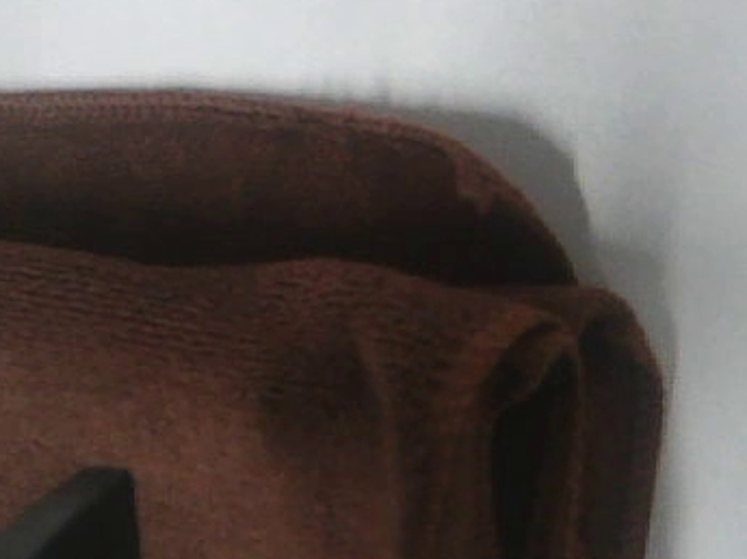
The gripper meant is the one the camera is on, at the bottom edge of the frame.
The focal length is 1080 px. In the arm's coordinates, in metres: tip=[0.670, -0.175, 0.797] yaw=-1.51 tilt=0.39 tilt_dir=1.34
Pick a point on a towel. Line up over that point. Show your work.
Towel: pixel (293, 313)
Spot straight below the gripper: (477, 492)
Gap right in the picture ≈ -0.028 m
Gap up in the picture ≈ 0.017 m
Picture right, in the arm's axes = (cos(yaw), sin(yaw)) = (cos(-1.51), sin(-1.51)) = (0.061, -0.998)
Picture up, in the arm's axes = (-sin(yaw), cos(yaw)) = (0.998, 0.061)
Move = gap right × picture right + gap up × picture up = -0.028 × (0.061, -0.998) + 0.017 × (0.998, 0.061) = (0.015, 0.029) m
New position = tip + move = (0.670, -0.175) + (0.015, 0.029) = (0.685, -0.146) m
Distance to move = √(0.015² + 0.029²) = 0.033 m
Lined up already (within 0.02 m)? 0.033 ≥ 0.02, so no
